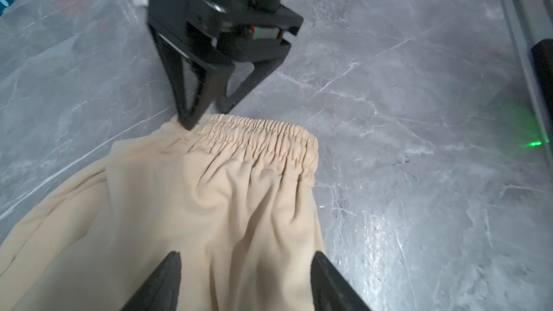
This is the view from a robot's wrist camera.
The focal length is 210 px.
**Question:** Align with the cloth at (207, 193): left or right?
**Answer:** left

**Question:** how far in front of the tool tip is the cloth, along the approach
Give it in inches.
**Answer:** ~2.7 in

